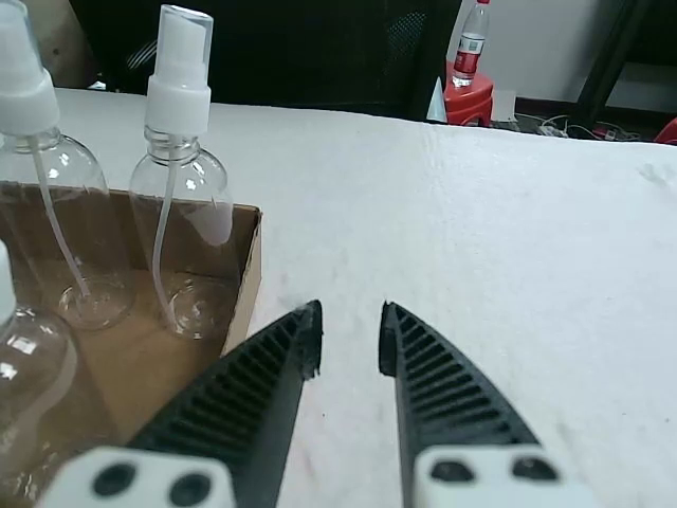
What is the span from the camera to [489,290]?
36.3 centimetres

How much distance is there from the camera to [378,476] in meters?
0.256

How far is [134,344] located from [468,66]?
1.468 m

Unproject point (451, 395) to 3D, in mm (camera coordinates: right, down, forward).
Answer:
(20, 27, 93)

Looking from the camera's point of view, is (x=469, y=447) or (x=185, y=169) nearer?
(x=469, y=447)

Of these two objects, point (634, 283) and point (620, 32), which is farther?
point (620, 32)

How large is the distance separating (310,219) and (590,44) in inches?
74.50

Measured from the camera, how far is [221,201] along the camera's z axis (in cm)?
24.6

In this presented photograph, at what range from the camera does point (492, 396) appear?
3.61 inches

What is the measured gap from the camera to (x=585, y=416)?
0.289 meters

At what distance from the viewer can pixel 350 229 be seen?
15.86 inches

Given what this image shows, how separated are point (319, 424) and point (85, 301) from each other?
0.159 metres

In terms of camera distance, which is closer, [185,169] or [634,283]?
[185,169]

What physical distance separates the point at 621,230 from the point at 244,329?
359 millimetres

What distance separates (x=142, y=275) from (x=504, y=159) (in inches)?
15.22

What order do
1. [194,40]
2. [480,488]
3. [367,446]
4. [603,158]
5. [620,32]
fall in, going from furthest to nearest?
[620,32]
[603,158]
[367,446]
[194,40]
[480,488]

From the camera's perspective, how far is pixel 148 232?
0.248 metres

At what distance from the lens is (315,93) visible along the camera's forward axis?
2.179ft

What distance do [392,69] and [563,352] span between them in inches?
18.46

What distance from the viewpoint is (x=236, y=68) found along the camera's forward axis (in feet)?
2.066

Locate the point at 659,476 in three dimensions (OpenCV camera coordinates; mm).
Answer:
(176, 125, 268)

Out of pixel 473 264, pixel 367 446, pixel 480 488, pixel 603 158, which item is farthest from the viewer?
pixel 603 158

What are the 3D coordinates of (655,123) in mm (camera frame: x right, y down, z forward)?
(1265, -537, 1959)
